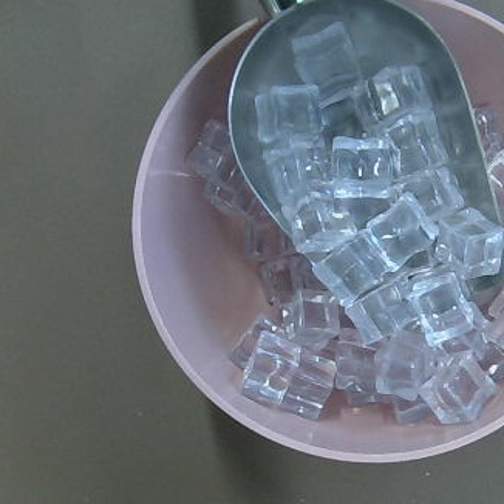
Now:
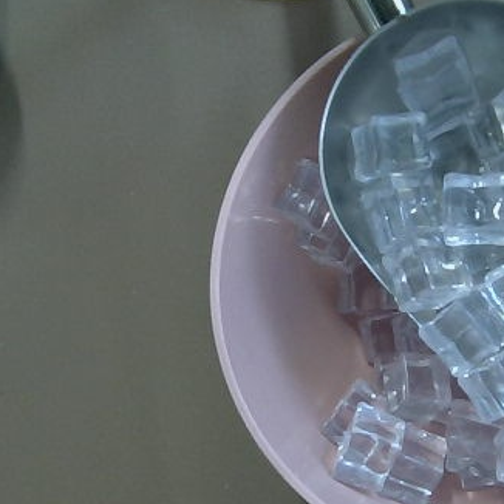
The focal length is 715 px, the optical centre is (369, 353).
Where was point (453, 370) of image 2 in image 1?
[341, 301]
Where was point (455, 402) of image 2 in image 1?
[343, 331]
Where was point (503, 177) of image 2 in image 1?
[381, 141]
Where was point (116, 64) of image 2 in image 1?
[28, 25]
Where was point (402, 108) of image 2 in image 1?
[298, 81]
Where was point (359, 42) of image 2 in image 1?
[262, 23]
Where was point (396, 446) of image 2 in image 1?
[294, 364]
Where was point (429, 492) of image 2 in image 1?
[320, 406]
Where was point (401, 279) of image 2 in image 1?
[297, 225]
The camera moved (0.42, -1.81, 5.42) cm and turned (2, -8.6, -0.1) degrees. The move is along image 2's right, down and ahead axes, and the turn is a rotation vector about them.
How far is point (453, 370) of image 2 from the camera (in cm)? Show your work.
Match in image 1: (341, 301)
Lens distortion: small
Corrected for the turn = (341, 301) rotated by (-2, 8.6, 0.1) degrees = (449, 326)
Disparity in y = 326 - 370 = -44 px
Pixels from centre = 326 - 353 = -27 px
Depth = (focal length * move down - pixels from centre * move ahead) / disparity = (715 * (-1.81) - (-27) * 5.42) / (-44) = (-1294.15 - (-146.34)) / (-44) = -1147.81 / (-44) = 26.1 cm
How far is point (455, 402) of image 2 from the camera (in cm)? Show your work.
Match in image 1: (343, 331)
Lens distortion: small
Corrected for the turn = (343, 331) rotated by (-2, 8.6, 0.1) degrees = (451, 356)
Disparity in y = 356 - 402 = -46 px
Pixels from centre = 356 - 353 = 3 px
Depth = (focal length * move down - pixels from centre * move ahead) / disparity = (715 * (-1.81) - 3 * 5.42) / (-46) = (-1294.15 - 16.26) / (-46) = -1310.41 / (-46) = 28.5 cm
